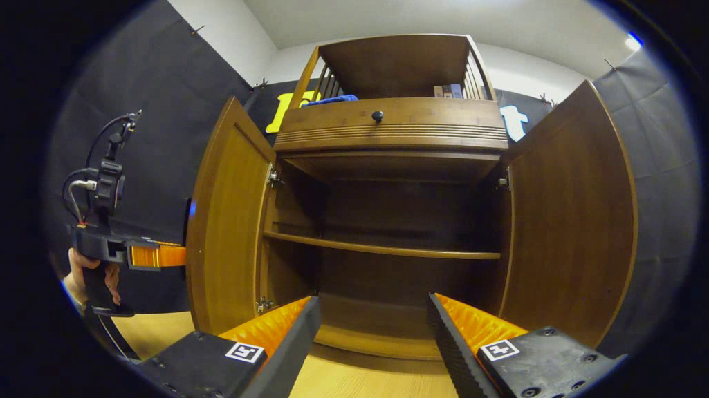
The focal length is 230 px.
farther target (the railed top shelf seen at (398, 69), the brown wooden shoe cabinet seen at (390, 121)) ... The railed top shelf
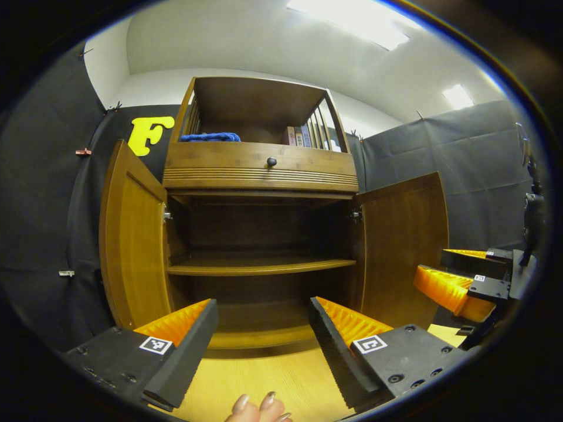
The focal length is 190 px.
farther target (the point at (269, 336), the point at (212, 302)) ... The point at (269, 336)
